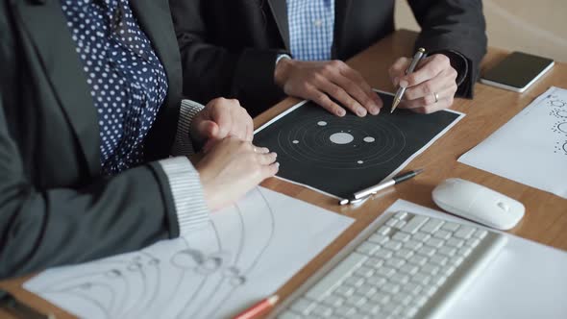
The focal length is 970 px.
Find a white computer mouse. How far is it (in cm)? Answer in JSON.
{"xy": [478, 204], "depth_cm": 107.9}
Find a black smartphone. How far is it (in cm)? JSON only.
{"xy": [517, 71], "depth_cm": 144.7}
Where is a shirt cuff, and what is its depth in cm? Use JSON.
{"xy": [186, 194], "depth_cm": 106.3}
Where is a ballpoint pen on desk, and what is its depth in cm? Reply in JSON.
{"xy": [380, 187], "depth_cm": 113.6}
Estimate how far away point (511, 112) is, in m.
1.333
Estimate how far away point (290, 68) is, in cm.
145.6
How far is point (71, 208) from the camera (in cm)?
102.8
